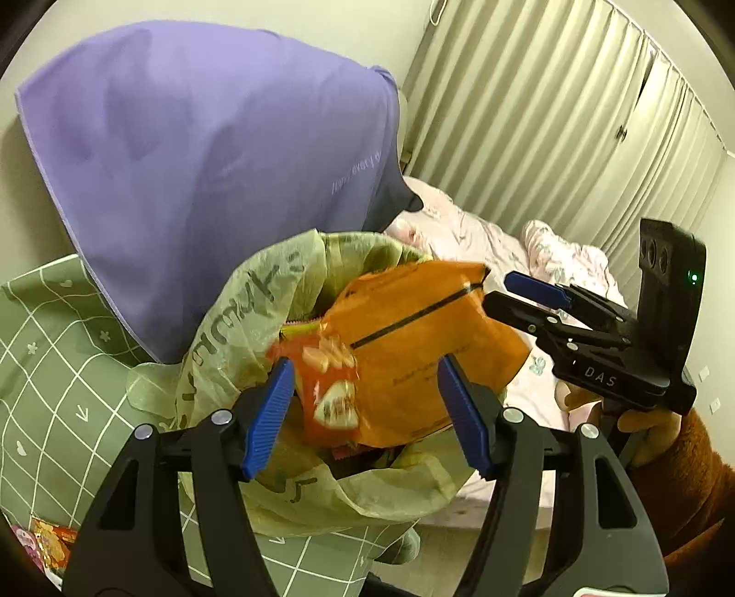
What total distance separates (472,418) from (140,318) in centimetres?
24.2

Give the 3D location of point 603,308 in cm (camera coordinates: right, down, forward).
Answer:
(18.6, 1.0, 16.2)

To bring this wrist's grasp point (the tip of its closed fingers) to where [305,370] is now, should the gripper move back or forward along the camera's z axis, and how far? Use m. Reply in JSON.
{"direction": "forward", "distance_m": 0.033}

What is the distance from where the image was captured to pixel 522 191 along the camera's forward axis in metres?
1.626

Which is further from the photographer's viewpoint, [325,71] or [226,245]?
[325,71]

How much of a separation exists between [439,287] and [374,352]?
0.208 ft

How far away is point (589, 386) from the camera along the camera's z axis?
111mm

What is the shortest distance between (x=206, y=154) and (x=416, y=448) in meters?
0.287

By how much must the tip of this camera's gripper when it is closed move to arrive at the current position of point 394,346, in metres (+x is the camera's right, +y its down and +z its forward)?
(0.021, -0.001, 0.058)

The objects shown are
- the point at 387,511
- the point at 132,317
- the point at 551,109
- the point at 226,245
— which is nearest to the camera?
the point at 387,511

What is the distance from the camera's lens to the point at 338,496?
12.0cm

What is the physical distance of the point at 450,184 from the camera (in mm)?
1788

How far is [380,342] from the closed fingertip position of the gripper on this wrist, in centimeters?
6.0

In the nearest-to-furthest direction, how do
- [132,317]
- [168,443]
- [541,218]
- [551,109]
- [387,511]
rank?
[168,443], [387,511], [132,317], [551,109], [541,218]

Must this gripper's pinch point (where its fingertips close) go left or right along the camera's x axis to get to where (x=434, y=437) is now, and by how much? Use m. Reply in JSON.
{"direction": "right", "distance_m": 0.049}

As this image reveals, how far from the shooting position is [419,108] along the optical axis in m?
1.521

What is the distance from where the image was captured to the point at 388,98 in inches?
29.29

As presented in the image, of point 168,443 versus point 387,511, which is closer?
point 168,443

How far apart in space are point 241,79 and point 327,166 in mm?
252

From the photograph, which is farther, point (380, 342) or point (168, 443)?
point (380, 342)

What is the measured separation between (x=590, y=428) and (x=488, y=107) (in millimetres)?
1921

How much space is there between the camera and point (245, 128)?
0.231 metres

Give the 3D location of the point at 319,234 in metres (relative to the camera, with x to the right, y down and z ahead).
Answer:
(-0.038, -0.051, 0.231)

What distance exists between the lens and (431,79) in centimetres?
136.9

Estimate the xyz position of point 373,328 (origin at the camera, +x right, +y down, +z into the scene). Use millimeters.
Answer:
(7, 22, 192)

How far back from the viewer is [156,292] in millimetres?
190

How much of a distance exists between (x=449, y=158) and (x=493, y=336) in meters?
1.828
